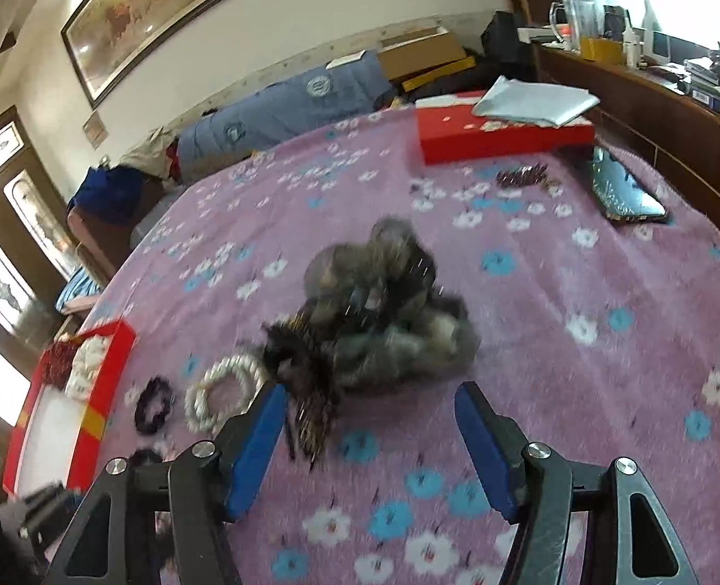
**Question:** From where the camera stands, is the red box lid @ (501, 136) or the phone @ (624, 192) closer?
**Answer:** the phone

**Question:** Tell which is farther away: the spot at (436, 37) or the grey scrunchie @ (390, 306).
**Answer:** the spot at (436, 37)

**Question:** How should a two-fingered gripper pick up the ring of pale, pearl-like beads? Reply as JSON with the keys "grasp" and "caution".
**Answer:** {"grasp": "Pinch one side of the ring, with one finger inside the loop and the other outside", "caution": "Close gently and lift slowly so the beads aren't strained or snagged"}

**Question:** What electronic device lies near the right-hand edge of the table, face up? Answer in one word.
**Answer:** Phone

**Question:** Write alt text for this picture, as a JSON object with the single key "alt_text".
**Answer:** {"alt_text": "Black and blue gripper fingers in front of a table with a purple floral cloth, holding a blurry bunch of dark and grey soft items, beaded and dark loops, and red boxes."}

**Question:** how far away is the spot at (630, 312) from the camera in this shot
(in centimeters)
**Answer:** 16 centimetres

